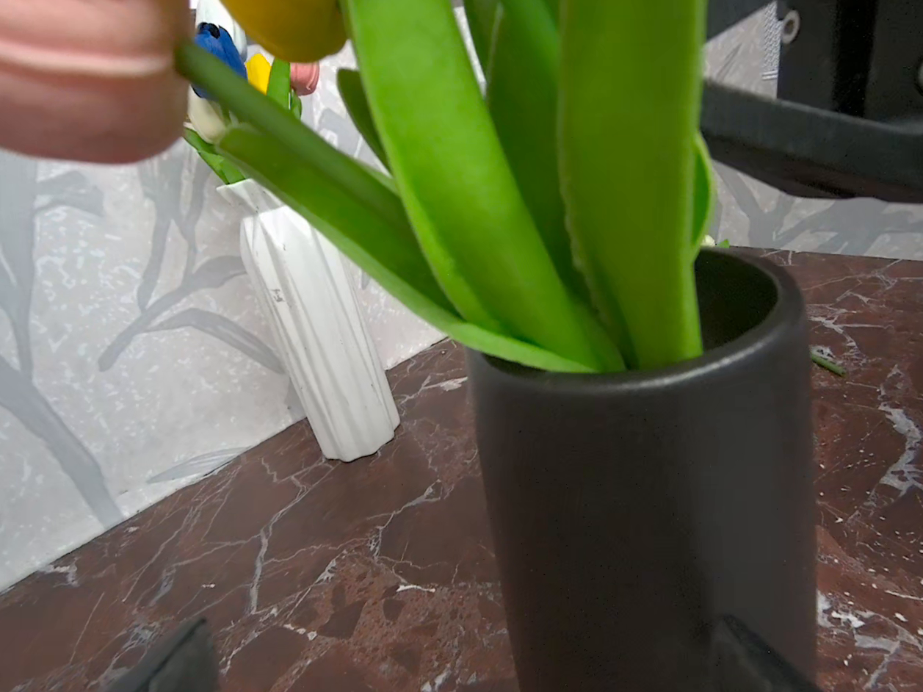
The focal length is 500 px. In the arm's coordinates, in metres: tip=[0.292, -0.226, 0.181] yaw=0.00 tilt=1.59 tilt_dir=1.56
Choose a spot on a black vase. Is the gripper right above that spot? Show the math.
Black vase: at (649, 480)
Spot straight below the gripper: below the picture
Error right in the picture ~ 0.040 m
Error up in the picture ~ 0.006 m
Picture right, in the arm's axes = (cos(yaw), sin(yaw)) = (cos(0.00), sin(0.00)) = (1.000, 0.000)
Picture up, in the arm's axes = (-sin(yaw), cos(yaw)) = (0.000, 1.000)
Move = error right * picture right + error up * picture up = 0.040 * (1.000, 0.000) + 0.006 * (0.000, 1.000) = (0.040, 0.006) m
Target = tip + move = (0.292, -0.226) + (0.040, 0.006) = (0.332, -0.220) m
Length of the move = sqrt(0.040**2 + 0.006**2) = 0.040 m
Lined up (within 0.02 m)? 0.040 >= 0.02, so no
